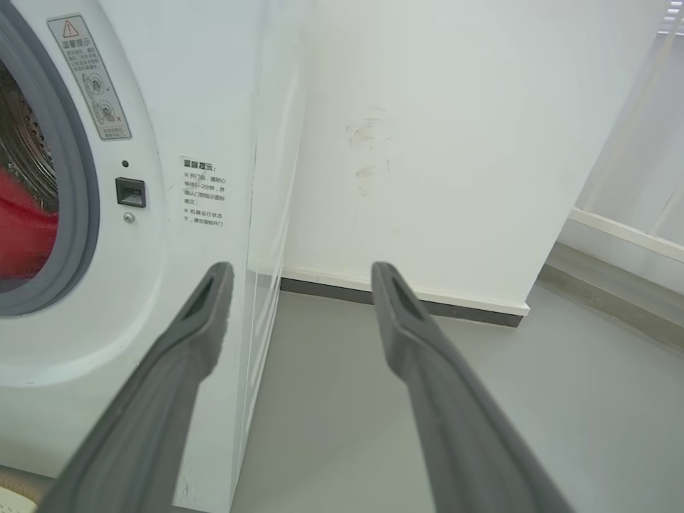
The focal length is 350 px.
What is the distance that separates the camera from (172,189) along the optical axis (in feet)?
0.79

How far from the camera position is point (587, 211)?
1.46 m

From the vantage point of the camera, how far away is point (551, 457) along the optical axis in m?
0.70

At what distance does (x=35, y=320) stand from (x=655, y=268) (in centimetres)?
182.3

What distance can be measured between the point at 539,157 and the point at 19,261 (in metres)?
0.95

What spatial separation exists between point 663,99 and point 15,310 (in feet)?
5.82

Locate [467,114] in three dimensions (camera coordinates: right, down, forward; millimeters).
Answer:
(267, -306, 789)

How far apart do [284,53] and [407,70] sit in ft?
1.77

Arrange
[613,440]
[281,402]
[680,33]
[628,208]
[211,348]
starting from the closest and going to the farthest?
[211,348] → [281,402] → [613,440] → [680,33] → [628,208]

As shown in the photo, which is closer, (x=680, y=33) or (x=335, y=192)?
(x=335, y=192)

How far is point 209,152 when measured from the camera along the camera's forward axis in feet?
0.75

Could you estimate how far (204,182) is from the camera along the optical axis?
0.24 metres

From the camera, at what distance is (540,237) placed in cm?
93.3

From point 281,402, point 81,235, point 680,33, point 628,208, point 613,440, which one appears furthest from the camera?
point 628,208

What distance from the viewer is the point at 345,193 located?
875mm

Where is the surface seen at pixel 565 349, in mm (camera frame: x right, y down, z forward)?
(605, 253, 1031)

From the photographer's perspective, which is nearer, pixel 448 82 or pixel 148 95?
pixel 148 95

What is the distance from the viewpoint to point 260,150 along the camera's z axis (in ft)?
0.81

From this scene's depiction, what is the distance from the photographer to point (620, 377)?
96.9 centimetres

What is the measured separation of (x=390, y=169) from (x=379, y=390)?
1.638ft

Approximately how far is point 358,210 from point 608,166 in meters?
1.06

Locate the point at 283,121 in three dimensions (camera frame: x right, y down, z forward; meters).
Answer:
(-0.062, -0.144, 0.368)

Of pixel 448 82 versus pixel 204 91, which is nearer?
pixel 204 91
